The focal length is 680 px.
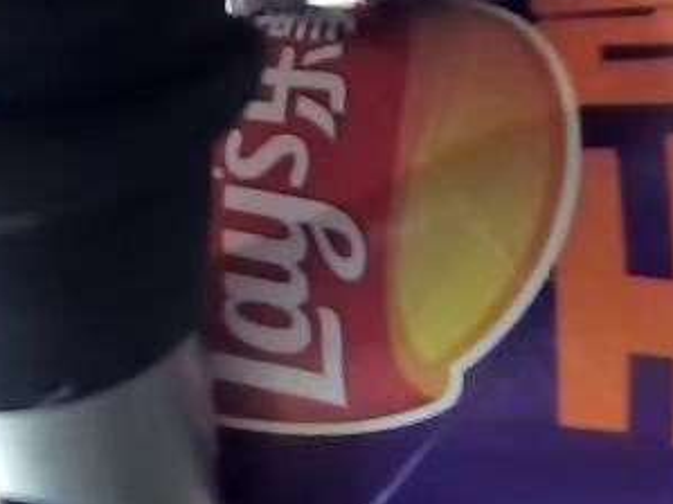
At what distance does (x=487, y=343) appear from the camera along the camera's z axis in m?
0.080

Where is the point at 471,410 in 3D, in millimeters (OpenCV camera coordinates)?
(16, 18, 81)

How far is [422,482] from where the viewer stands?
8.4 centimetres

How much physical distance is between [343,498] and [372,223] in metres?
0.034

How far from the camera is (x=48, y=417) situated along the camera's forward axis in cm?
6.1

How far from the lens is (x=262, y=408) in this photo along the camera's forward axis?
82mm

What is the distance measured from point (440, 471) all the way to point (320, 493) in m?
0.015

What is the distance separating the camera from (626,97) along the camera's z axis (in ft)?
0.276

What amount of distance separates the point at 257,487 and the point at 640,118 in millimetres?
64

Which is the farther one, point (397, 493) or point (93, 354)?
point (397, 493)

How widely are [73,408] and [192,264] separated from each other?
17 mm

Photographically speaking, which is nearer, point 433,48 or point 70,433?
point 70,433

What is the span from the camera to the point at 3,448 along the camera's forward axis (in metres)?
0.063

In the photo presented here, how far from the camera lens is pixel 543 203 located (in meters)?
0.081

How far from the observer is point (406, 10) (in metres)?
0.092

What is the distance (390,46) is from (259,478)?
0.058 metres

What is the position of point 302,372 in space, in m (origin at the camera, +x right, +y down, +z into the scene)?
(-0.004, 0.014, 0.082)

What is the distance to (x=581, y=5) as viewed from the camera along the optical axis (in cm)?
9.1

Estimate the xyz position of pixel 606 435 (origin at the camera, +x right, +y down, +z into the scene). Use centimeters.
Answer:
(3.0, 2.1, 8.1)

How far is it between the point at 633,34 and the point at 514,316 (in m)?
0.039
